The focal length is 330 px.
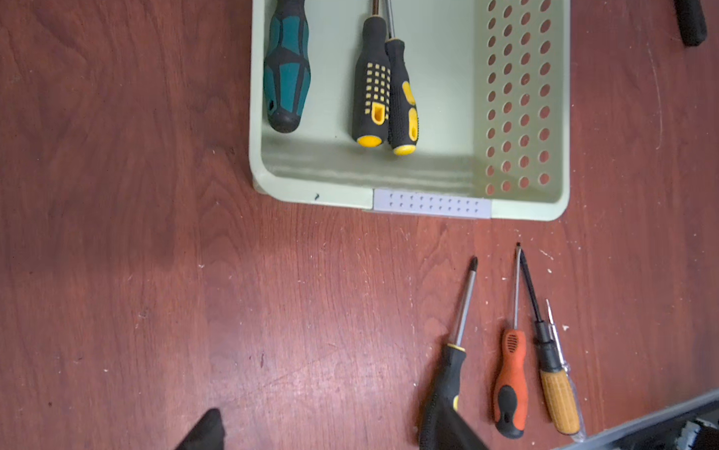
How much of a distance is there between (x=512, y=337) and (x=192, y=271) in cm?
27.1

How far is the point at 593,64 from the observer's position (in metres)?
0.376

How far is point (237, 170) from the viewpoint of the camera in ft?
0.762

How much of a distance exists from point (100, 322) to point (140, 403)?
5.5 centimetres

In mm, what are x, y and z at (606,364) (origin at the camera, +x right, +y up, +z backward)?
(255, -135, -368)

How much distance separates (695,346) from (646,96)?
27.9 centimetres

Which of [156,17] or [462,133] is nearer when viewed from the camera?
[156,17]

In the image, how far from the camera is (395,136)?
10.14 inches

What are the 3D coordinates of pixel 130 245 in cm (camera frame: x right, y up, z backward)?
(-14.9, -1.2, -20.6)

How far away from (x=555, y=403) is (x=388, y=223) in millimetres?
224

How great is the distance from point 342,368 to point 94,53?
264mm

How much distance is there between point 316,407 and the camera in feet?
0.813

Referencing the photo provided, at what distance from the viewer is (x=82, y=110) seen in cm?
19.8

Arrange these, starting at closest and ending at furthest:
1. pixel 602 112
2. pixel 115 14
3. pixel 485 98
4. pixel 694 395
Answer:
pixel 115 14 < pixel 485 98 < pixel 602 112 < pixel 694 395

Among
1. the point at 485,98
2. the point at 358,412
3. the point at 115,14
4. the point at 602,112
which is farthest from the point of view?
the point at 602,112

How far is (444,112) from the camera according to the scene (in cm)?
29.9

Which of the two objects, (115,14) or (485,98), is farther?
(485,98)

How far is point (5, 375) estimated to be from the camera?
179 millimetres

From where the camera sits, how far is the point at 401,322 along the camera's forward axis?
10.91 inches

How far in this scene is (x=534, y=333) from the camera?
332mm

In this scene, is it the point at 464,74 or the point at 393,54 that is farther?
the point at 464,74

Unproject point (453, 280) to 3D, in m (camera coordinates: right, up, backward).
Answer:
(0.080, -0.045, -0.298)

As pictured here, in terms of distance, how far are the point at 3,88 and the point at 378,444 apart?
0.339 meters
